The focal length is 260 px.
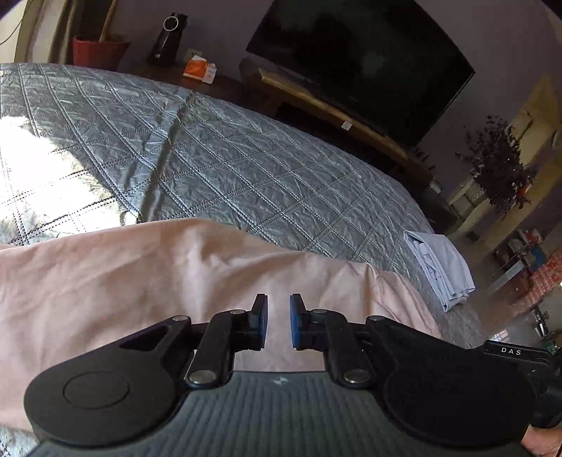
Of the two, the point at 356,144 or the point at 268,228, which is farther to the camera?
the point at 356,144

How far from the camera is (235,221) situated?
0.260 metres

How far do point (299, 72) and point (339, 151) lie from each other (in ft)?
2.049

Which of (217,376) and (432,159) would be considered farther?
(432,159)

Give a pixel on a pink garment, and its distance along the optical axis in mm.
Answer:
(148, 281), 164 mm

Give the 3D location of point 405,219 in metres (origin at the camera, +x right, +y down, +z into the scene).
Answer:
(0.277, -0.043, 0.526)

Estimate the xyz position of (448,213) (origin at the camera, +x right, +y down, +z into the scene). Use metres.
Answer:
(1.230, -0.184, 1.605)

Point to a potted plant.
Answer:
(499, 165)

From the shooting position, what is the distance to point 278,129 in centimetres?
48.2

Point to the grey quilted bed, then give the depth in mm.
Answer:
(246,169), 338 mm

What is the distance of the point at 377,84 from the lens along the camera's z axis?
1.014 m

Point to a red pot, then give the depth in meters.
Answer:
[100,53], 0.571 meters

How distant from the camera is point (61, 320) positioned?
0.118 meters

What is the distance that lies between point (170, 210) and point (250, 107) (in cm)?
82.6

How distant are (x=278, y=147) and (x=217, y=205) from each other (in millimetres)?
222

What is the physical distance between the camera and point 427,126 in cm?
119.3

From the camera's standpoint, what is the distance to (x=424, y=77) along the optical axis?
0.968 meters

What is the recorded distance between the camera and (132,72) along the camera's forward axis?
710 mm

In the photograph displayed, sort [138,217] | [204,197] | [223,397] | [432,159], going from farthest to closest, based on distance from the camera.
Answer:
[432,159] > [204,197] > [138,217] > [223,397]

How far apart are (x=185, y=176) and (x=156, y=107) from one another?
0.177 metres

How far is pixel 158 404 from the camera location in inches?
1.83

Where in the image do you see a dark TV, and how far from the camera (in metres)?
(362, 60), 0.911 metres
